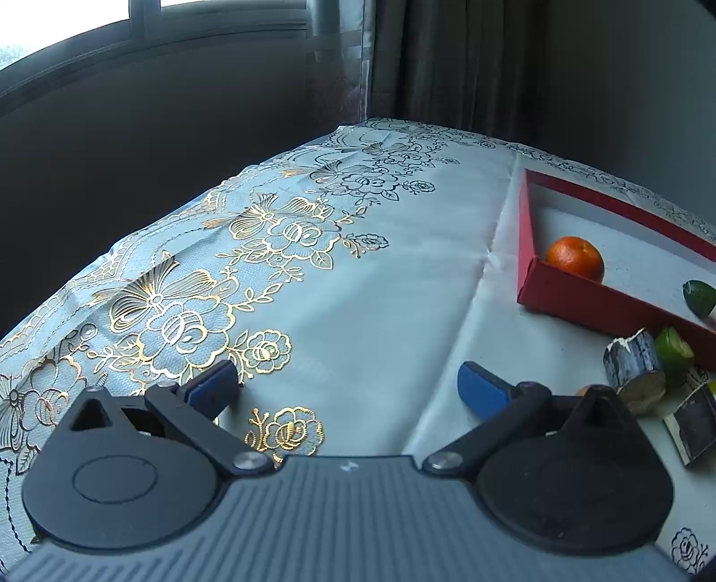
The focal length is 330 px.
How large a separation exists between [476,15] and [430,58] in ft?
0.863

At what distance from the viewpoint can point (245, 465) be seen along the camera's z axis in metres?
0.062

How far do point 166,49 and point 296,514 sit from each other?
2.517ft

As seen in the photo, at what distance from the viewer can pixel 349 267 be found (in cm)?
22.0

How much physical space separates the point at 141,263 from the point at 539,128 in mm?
1355

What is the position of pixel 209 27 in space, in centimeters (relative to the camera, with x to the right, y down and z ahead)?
(-29.2, -53.9, 50.0)

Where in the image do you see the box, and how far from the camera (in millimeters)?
[582, 296], 161 millimeters

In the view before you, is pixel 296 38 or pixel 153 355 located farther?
pixel 296 38

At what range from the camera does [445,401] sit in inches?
5.62

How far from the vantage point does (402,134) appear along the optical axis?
477 mm

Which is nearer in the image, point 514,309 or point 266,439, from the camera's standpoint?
point 266,439

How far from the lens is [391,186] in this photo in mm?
324

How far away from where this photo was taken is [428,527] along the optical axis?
4.2 cm

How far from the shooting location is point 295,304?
0.629ft

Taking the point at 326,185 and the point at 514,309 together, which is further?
the point at 326,185

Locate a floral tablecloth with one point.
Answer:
(313,278)

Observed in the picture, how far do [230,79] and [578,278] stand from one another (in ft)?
2.406

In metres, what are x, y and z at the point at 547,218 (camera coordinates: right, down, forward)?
(0.194, -0.064, 0.280)

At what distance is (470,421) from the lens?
13.3 cm
